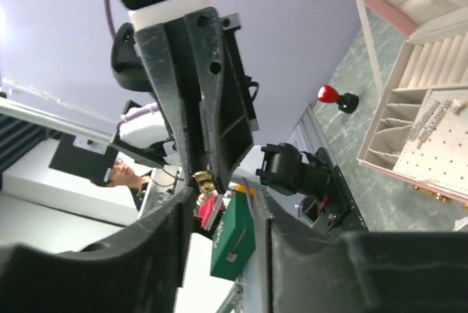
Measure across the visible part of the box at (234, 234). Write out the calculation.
Actual size ≈ 27.4 cm
Endpoints: (230, 279), (239, 192)
Apparent size = √((239 - 230)² + (279 - 192)²) = 87 px
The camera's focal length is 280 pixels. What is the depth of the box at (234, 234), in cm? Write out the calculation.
Depth = focal length × actual size / apparent size = 280 × 27.4 / 87 = 88.2 cm
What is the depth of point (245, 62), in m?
0.727
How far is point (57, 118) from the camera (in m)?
0.867
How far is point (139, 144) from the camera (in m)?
0.518
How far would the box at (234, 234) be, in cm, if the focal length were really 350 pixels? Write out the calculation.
Depth = focal length × actual size / apparent size = 350 × 27.4 / 87 = 110.2 cm
